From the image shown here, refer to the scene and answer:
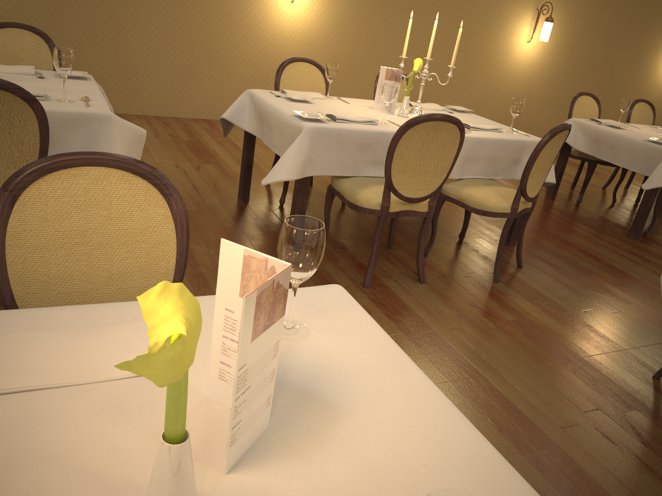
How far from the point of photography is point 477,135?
347 centimetres

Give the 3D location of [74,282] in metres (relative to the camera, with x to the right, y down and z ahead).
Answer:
(-0.60, 0.08, 1.33)

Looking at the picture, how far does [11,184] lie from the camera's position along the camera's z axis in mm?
1227

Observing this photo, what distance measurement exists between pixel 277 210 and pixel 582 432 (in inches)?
93.3

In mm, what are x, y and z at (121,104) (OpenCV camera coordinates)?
(-2086, -1435, 5719)

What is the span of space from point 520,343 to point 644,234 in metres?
2.64

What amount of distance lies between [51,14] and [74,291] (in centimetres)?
480

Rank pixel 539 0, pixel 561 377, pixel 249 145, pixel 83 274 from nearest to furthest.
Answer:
pixel 83 274
pixel 561 377
pixel 249 145
pixel 539 0

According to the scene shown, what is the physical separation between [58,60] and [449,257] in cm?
241

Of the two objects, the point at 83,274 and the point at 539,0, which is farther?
the point at 539,0

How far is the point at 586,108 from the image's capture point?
5527mm

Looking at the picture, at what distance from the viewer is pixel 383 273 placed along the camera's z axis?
10.7 feet

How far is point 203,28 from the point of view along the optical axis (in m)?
5.75

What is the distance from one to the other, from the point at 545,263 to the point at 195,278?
2.32 m

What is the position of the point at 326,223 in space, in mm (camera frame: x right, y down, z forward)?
(-24, -144, 3306)

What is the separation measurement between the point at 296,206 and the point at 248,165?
0.92 meters

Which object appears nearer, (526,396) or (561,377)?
(526,396)

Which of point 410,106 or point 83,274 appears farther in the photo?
point 410,106

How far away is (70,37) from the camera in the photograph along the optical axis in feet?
17.3

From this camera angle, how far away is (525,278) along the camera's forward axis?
3517mm

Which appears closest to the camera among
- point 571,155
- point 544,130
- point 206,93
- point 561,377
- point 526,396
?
point 526,396

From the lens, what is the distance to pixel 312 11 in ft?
20.2

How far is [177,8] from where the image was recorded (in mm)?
5569
